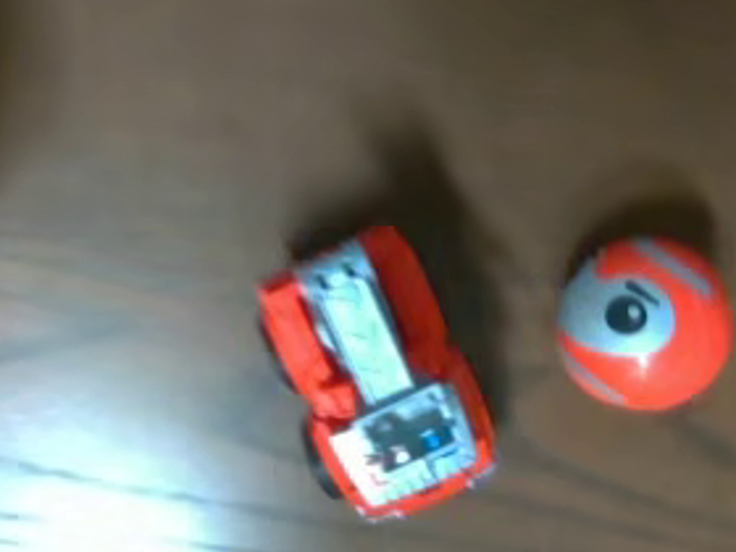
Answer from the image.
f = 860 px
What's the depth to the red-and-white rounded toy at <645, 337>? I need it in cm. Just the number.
26.8
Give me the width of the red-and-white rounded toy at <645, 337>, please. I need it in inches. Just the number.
2.2
